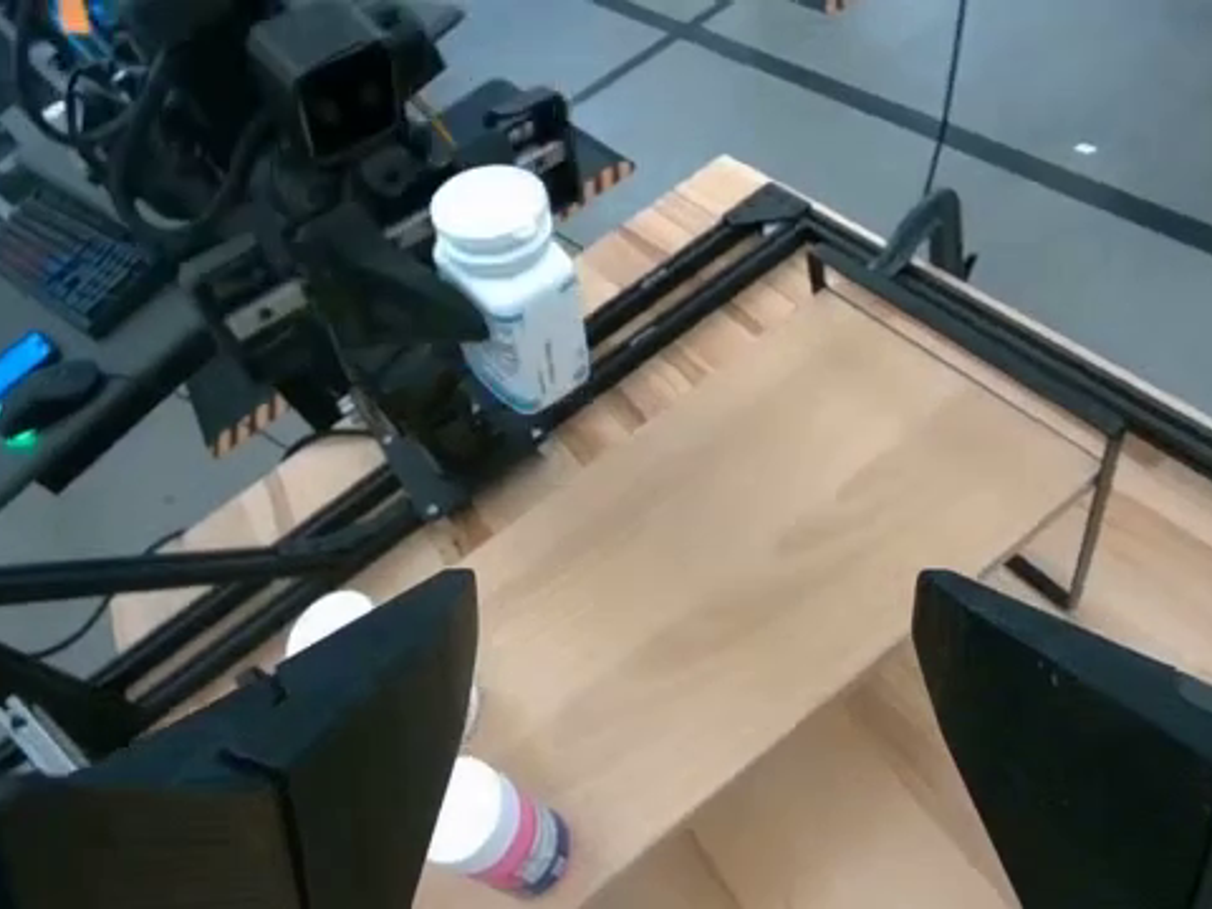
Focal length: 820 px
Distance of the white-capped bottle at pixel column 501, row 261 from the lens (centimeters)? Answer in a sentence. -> Relative to the camera, the white-capped bottle at pixel column 501, row 261 sits at a depth of 27.8 cm.
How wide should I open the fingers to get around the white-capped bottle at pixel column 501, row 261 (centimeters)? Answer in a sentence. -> The white-capped bottle at pixel column 501, row 261 is roughly 3.7 cm across.
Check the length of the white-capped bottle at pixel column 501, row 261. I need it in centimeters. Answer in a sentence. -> At its longest, the white-capped bottle at pixel column 501, row 261 measures roughly 9.2 cm.
